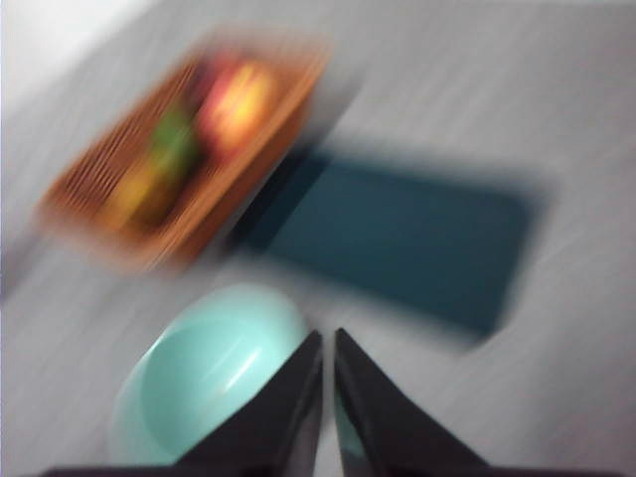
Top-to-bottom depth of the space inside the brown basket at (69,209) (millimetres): 54 millimeters
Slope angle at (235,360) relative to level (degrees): 54°
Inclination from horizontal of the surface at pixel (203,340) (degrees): 67°
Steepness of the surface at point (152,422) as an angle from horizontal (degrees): 67°
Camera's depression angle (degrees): 50°
